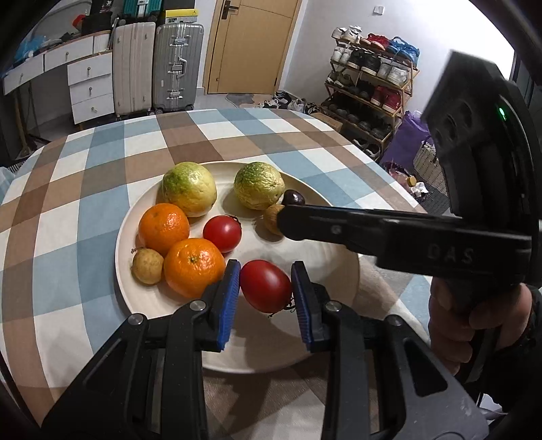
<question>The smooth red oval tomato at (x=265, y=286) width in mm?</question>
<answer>27</answer>
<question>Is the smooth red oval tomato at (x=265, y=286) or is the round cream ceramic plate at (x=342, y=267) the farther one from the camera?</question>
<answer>round cream ceramic plate</answer>
